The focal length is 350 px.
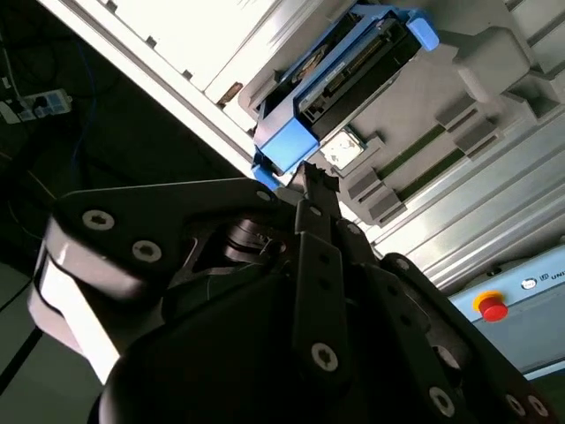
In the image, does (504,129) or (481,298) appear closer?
(504,129)

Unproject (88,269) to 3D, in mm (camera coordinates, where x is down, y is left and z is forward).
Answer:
(12, 39, 70)

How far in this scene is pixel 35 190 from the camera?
1.294 metres

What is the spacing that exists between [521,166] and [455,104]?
0.116m

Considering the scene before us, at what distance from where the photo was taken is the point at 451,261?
1.437 ft

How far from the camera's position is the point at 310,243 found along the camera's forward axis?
9.9 cm

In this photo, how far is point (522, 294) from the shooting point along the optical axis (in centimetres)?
41.7

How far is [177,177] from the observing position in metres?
1.280

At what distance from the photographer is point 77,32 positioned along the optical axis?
0.301 m

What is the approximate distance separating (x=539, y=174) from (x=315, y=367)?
421mm

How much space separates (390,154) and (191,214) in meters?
0.302

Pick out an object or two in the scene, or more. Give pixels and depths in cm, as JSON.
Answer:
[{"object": "disk", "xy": [344, 74], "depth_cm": 17.6}]

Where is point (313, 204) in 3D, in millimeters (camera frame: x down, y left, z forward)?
(-2, -12, 129)

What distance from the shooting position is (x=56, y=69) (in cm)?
107.9

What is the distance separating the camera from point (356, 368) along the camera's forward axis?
75 millimetres

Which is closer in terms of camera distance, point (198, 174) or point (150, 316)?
point (150, 316)

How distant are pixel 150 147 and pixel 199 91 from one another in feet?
3.181

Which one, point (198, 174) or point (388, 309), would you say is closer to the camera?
point (388, 309)
